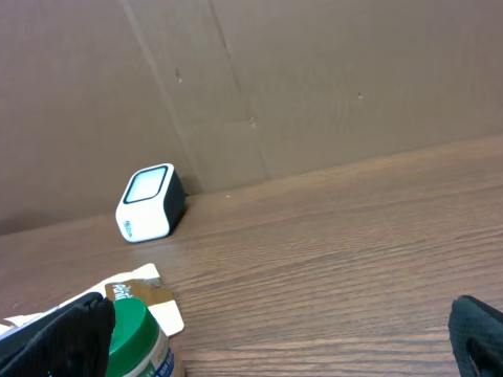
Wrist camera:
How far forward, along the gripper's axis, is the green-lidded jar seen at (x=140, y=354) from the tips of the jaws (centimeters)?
approx. 10.6 cm

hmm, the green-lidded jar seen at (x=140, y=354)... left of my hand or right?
left

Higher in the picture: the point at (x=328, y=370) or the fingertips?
the fingertips

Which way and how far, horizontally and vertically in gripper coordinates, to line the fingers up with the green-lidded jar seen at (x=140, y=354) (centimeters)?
left by 11.1 cm, down by 14.9 cm

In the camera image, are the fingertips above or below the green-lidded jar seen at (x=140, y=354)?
above

